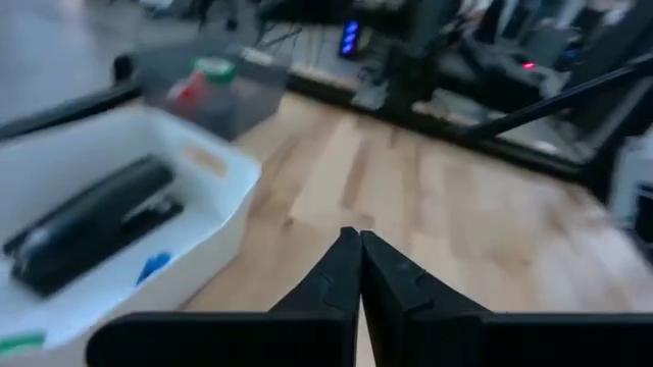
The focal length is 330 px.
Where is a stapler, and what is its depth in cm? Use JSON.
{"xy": [120, 208], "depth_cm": 24.9}
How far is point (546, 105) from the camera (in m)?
0.595
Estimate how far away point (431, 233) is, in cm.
37.4
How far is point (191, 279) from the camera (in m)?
0.227
